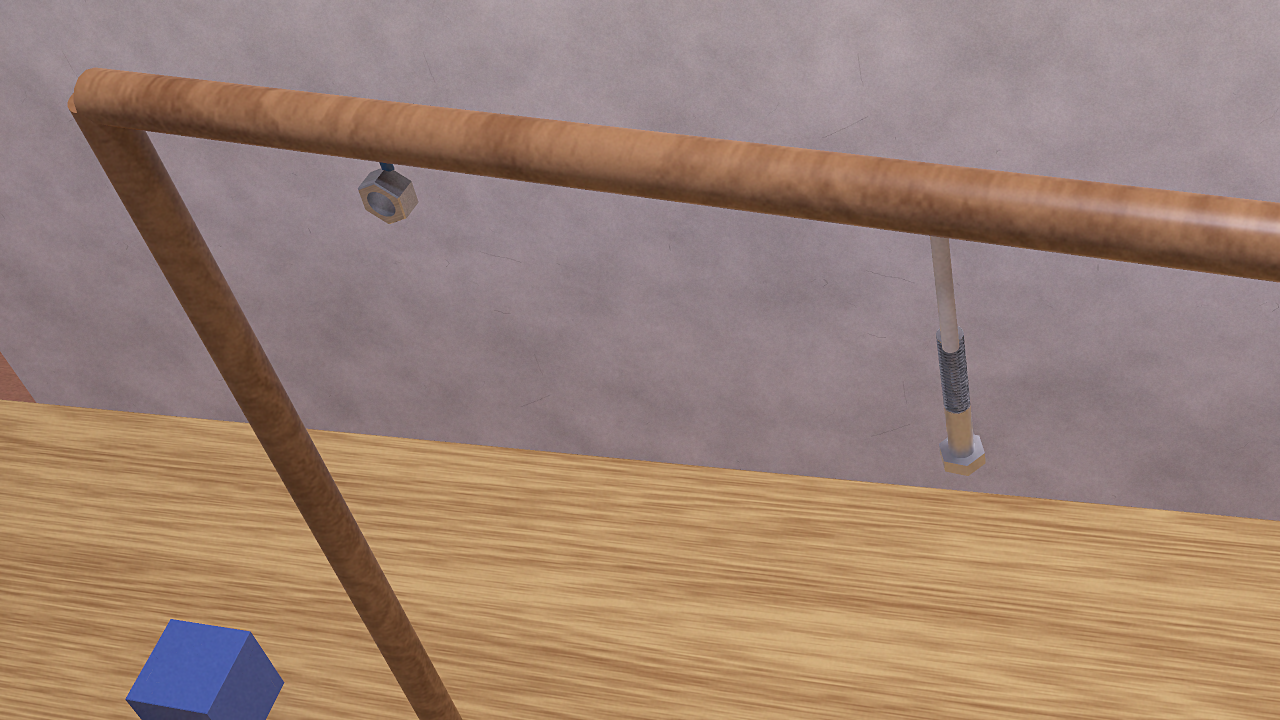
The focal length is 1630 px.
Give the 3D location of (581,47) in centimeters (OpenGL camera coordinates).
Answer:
(-3.0, 15.9, -82.8)

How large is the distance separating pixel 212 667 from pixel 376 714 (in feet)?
0.24

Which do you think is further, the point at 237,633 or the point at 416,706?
the point at 237,633

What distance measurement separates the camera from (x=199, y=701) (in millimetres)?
673

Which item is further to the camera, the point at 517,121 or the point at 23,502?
the point at 23,502

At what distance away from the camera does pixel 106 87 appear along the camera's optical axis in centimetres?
32.9

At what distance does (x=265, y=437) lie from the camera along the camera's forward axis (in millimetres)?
406

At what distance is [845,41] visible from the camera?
77.9cm

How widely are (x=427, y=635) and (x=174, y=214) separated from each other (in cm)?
39.9

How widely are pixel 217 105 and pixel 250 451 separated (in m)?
0.53

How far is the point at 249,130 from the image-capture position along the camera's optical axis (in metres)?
0.31

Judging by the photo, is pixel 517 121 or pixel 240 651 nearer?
pixel 517 121

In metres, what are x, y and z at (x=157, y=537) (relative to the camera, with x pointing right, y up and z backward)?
(-0.238, -0.087, -0.800)

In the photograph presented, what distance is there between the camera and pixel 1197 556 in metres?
0.67

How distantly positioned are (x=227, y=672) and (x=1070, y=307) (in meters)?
0.47

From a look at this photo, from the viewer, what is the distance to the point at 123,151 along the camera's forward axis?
34.1 cm

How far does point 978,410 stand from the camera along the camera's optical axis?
947 mm

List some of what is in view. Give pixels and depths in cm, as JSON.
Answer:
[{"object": "bolt", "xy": [958, 416], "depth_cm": 29.9}, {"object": "nut", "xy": [388, 195], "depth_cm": 31.2}]
